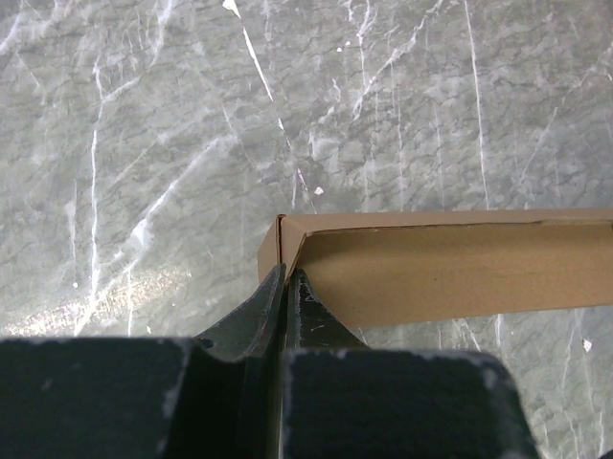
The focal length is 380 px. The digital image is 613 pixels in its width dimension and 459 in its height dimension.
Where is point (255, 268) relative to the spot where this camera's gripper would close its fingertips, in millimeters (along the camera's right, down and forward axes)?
(-27, 6, 97)

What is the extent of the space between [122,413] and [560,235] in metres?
0.211

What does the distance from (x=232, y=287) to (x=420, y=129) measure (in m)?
0.192

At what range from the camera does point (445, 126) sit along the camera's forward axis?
306 mm

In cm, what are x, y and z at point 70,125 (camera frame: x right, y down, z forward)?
(-15.1, -6.8, 23.8)

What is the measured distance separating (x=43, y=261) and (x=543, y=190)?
37.3cm

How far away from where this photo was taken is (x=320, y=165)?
10.72 inches

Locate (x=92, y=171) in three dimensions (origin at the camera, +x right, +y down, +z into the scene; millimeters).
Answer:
(-135, -38, 235)

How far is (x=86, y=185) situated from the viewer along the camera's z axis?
0.763ft

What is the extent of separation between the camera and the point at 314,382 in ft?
0.104

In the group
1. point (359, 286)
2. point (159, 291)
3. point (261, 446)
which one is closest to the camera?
point (261, 446)

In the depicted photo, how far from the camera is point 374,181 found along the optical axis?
0.918ft

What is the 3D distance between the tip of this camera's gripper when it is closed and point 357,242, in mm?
35

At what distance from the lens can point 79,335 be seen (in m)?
0.215

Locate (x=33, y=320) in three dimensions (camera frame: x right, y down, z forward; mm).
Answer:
(-155, 51, 211)

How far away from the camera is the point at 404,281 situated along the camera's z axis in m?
0.167

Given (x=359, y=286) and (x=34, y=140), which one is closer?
(x=359, y=286)

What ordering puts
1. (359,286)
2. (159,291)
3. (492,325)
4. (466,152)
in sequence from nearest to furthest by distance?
(359,286), (159,291), (492,325), (466,152)

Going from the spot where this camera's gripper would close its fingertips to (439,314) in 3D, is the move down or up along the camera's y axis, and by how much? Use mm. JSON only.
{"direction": "down", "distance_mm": 20}

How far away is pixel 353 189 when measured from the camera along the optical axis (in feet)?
0.899

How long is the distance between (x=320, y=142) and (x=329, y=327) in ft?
0.685

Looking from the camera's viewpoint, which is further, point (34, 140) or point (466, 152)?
point (466, 152)

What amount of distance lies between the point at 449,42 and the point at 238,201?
237 millimetres

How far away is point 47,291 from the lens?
8.49 inches

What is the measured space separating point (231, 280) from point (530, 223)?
17.1 cm

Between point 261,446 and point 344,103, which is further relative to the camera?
point 344,103

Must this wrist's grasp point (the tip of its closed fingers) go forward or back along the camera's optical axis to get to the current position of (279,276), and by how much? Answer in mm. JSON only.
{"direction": "back", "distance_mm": 19}
